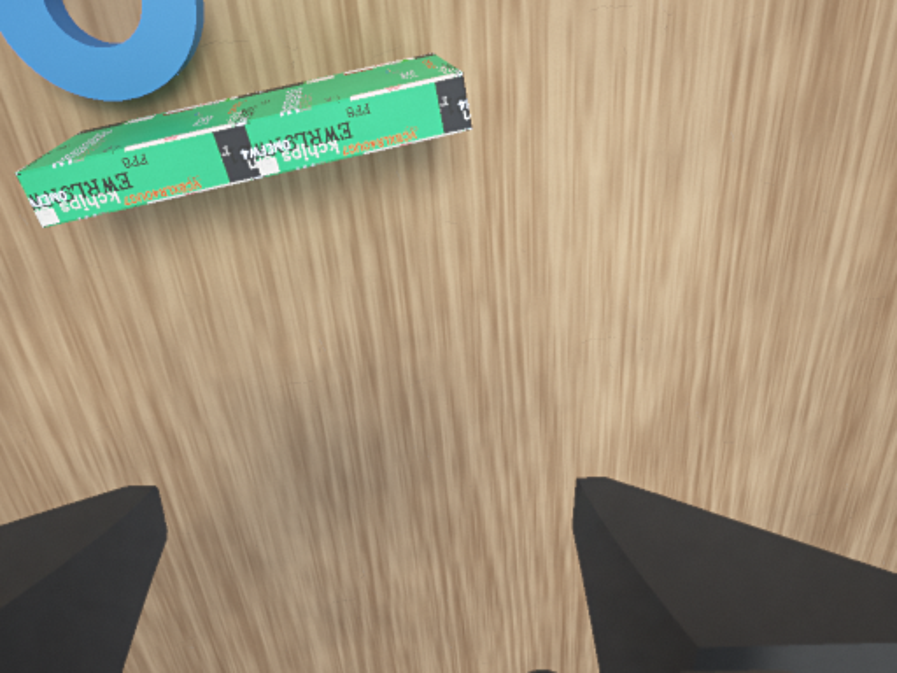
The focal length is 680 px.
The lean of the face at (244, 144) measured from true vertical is 90°.
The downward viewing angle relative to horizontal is 61°.
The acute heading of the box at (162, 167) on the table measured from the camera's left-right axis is 11°.
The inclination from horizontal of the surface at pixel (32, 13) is 0°.
